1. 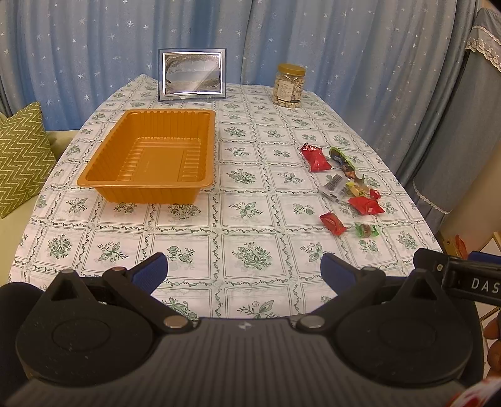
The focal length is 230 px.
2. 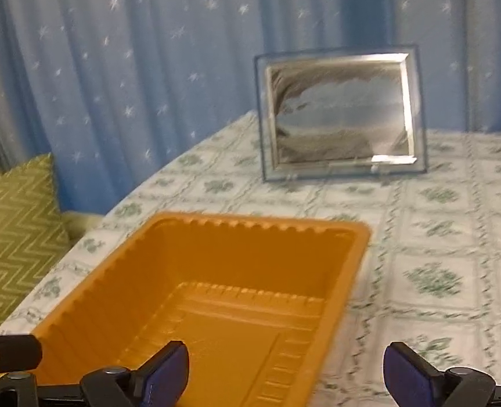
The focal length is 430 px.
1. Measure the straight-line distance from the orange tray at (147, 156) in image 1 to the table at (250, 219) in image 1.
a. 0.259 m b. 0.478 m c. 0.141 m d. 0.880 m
a
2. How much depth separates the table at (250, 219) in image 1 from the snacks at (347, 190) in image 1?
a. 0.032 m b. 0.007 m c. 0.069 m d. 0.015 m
c
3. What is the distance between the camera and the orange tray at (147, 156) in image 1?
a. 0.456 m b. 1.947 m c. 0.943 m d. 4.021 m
a
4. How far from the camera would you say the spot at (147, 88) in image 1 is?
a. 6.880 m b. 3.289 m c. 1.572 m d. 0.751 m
d
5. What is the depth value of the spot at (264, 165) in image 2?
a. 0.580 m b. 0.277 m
a
